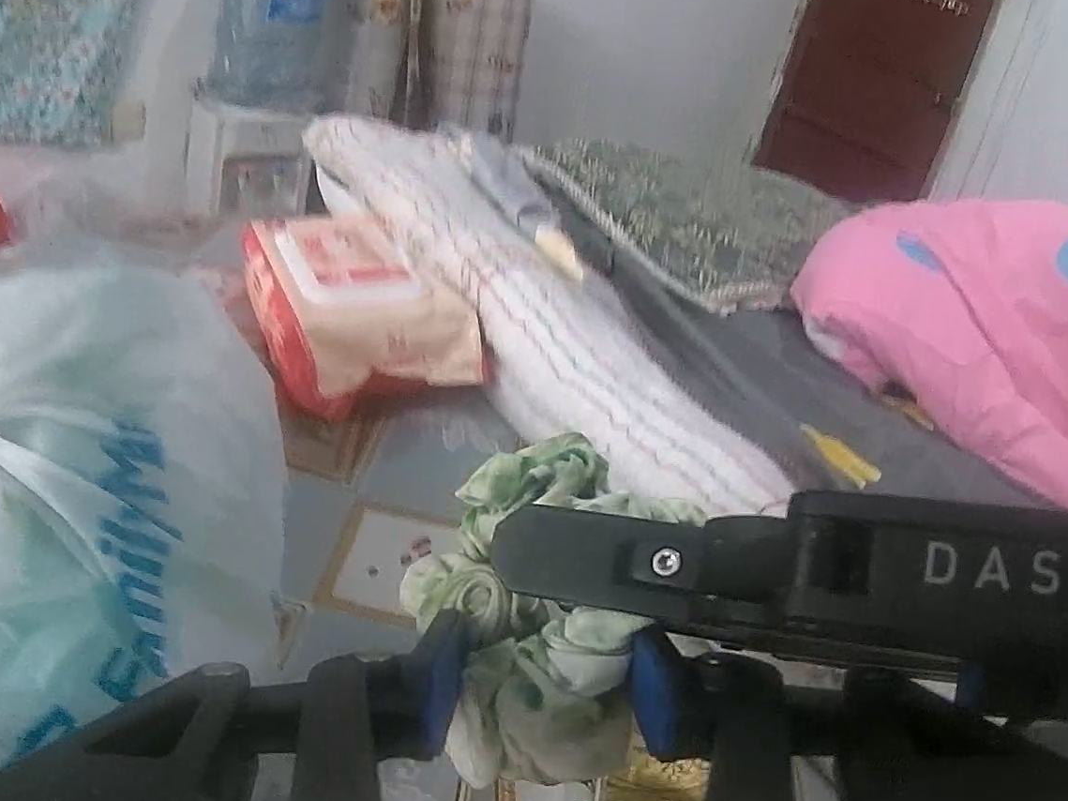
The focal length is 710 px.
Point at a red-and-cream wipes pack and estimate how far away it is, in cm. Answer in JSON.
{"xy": [351, 323], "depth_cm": 38.0}
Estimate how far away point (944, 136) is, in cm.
207.4
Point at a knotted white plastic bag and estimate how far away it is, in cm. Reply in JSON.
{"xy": [49, 522], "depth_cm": 16.3}
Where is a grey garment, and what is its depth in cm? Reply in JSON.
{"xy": [742, 383], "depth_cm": 43.3}
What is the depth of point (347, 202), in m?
0.551
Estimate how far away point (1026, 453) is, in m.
0.498
